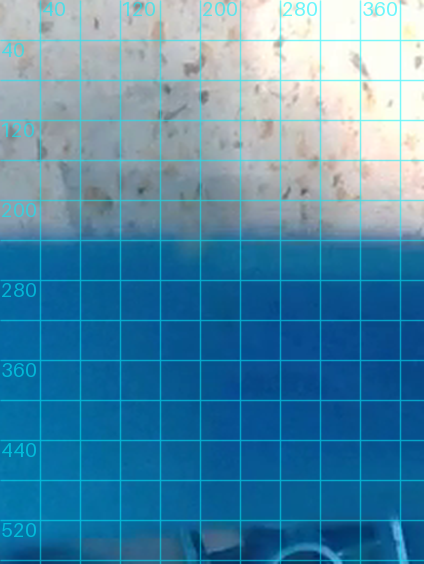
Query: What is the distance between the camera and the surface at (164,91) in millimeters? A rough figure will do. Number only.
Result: 141
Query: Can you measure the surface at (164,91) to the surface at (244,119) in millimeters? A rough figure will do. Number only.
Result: 13
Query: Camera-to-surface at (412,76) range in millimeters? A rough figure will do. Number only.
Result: 145
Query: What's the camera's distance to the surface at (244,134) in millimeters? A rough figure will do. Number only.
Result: 142
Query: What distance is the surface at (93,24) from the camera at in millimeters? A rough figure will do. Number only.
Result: 140
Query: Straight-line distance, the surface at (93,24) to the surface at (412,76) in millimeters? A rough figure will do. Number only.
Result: 53
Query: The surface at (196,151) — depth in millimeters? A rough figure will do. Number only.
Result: 142
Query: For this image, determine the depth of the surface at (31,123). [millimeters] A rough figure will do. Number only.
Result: 139
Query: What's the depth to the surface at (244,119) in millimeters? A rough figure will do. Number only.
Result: 142
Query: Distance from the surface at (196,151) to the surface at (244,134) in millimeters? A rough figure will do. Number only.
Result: 8
